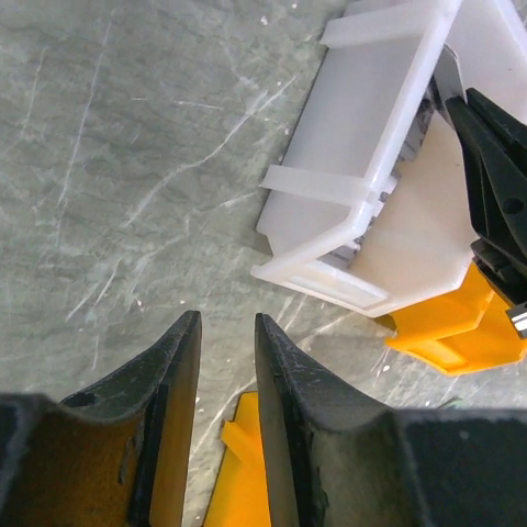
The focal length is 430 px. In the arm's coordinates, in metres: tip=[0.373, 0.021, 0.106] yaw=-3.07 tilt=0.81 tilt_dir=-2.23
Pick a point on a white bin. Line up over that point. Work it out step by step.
White bin: pixel (387, 43)
Going straight down, the gripper lands at: (130, 257)
Gap right in the picture ~ 0.122 m
Gap up in the picture ~ 0.106 m
Picture right, in the arm's axes = (cos(yaw), sin(yaw)) = (cos(-3.07), sin(-3.07)) = (-0.997, -0.072)
Picture up, in the arm's axes = (-sin(yaw), cos(yaw)) = (0.072, -0.997)
Move = gap right * picture right + gap up * picture up = 0.122 * (-0.997, -0.072) + 0.106 * (0.072, -0.997) = (-0.114, -0.114) m
New position = tip + move = (0.373, 0.021) + (-0.114, -0.114) = (0.259, -0.093) m
Distance to move = sqrt((-0.114)**2 + (-0.114)**2) = 0.161 m
Lined up before the move (within 0.02 m)? 0.161 >= 0.02, so no
